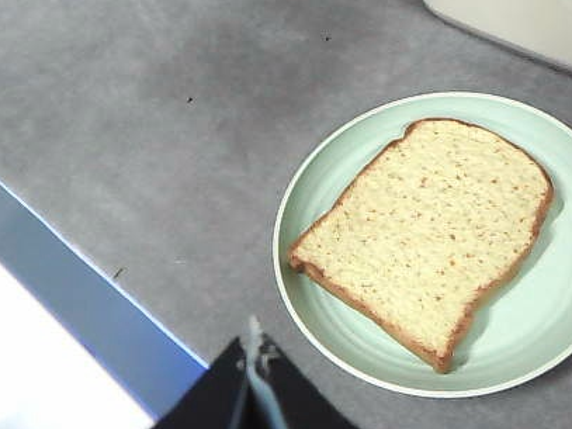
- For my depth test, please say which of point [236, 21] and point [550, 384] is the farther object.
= point [236, 21]
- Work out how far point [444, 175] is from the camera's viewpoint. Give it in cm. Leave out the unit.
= 40
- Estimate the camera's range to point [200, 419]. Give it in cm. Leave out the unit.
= 9
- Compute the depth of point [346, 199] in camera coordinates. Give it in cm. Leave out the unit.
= 41
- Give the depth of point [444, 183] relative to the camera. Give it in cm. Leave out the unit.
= 40
